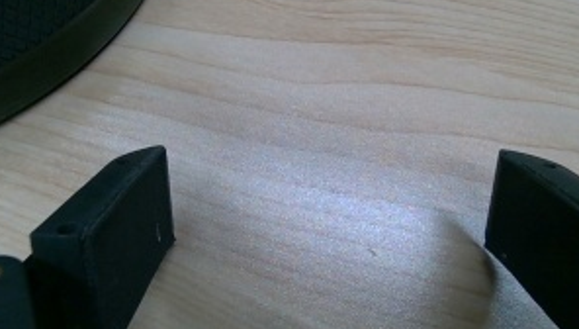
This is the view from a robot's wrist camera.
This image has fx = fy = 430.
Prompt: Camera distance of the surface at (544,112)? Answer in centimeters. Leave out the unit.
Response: 12.5

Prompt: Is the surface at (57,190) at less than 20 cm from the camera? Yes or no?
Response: Yes

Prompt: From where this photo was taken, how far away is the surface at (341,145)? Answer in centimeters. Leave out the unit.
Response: 11.6

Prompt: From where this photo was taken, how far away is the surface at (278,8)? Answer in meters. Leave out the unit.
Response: 0.139

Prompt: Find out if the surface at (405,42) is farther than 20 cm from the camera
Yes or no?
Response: No

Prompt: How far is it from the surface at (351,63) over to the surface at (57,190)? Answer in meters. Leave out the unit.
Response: 0.089

